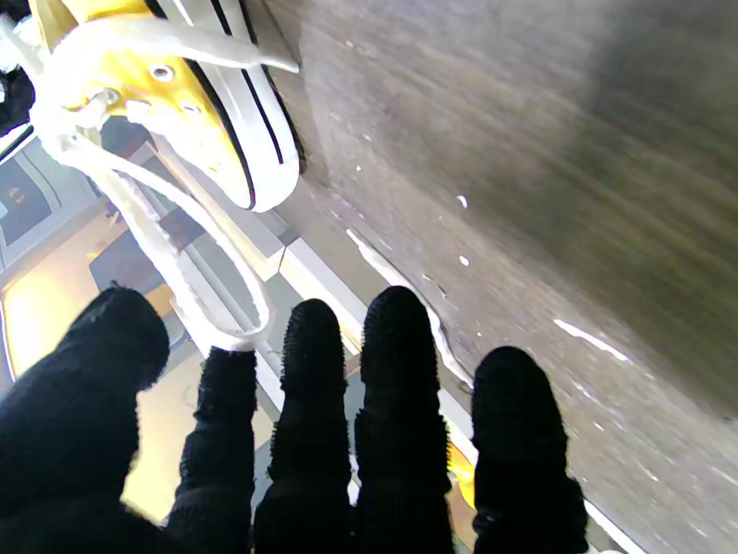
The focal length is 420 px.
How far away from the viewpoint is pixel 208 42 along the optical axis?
144 millimetres

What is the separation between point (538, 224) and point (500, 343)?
10.4 centimetres

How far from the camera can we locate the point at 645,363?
0.394 ft

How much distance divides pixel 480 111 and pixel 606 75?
0.03 m

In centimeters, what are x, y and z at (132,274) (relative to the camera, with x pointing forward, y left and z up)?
(66.8, 40.1, 0.5)

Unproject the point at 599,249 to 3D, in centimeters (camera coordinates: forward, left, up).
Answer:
(10.3, -5.1, 0.6)

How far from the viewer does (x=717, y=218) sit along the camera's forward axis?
0.242 ft

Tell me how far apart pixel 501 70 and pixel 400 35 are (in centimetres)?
3.1

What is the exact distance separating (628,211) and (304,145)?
0.633ft

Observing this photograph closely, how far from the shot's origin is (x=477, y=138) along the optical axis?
11.0cm

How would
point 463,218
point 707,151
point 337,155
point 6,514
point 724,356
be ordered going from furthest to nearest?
point 337,155 > point 463,218 > point 724,356 > point 707,151 > point 6,514

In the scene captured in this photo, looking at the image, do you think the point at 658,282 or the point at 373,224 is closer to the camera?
the point at 658,282

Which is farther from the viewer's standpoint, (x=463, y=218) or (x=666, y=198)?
(x=463, y=218)

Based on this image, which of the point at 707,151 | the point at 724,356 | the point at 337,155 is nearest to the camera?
the point at 707,151

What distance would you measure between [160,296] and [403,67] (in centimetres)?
64.2

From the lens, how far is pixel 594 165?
86 millimetres

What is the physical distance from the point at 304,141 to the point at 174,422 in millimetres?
513

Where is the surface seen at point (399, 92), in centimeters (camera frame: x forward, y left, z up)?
(12.4, -0.8, 5.2)

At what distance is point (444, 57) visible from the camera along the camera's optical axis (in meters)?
0.10

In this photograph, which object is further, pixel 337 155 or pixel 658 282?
pixel 337 155

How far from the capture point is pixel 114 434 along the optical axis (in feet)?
0.20

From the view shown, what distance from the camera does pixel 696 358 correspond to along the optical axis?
0.335ft

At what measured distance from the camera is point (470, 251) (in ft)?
0.53
